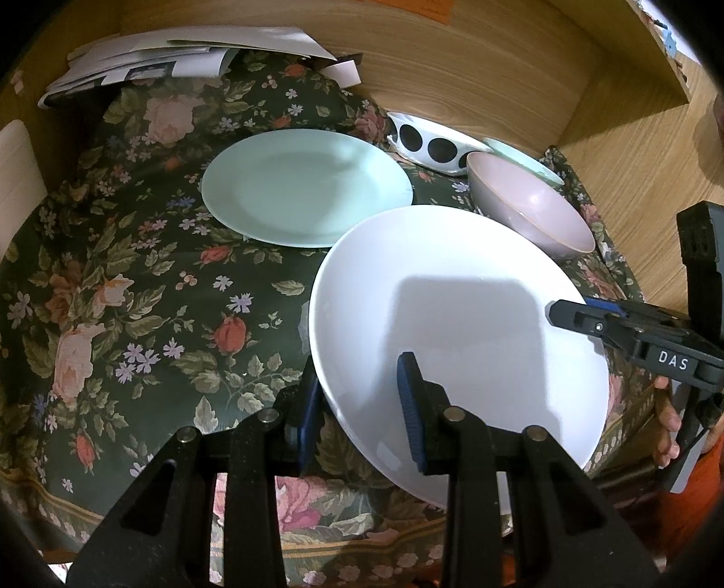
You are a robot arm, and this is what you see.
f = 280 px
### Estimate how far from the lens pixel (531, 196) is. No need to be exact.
Around 28 centimeters.

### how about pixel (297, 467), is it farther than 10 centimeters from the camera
no

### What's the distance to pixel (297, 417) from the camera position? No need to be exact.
8 centimeters or so.

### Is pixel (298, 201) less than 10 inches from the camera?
yes

